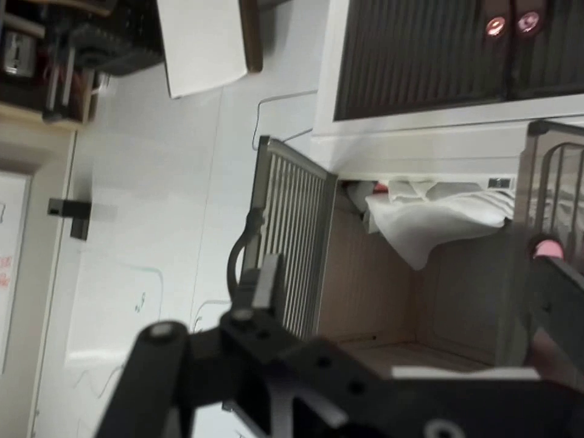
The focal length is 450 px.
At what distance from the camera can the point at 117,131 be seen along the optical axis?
5.894 feet

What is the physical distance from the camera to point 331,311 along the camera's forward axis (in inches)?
22.99

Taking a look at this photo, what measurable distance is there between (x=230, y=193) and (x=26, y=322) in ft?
5.263

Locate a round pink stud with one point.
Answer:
(549, 247)

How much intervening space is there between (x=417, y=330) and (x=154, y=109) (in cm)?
124.0

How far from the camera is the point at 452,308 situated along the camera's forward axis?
23.20 inches

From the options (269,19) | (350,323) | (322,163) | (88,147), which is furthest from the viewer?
(88,147)

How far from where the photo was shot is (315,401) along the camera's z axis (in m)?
0.086

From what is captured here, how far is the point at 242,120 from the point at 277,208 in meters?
0.800

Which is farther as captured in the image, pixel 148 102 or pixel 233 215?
pixel 148 102

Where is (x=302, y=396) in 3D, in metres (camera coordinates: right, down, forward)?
(0.002, 0.036, 0.090)

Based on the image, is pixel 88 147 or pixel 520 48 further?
pixel 88 147

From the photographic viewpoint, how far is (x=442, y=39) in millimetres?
409

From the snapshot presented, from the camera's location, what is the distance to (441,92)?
40.3 centimetres

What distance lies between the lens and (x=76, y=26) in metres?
1.413

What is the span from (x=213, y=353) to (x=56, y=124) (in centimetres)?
217.7

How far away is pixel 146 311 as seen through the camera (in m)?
1.520

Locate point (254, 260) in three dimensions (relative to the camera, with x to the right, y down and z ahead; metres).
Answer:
(-0.030, 0.033, 0.363)
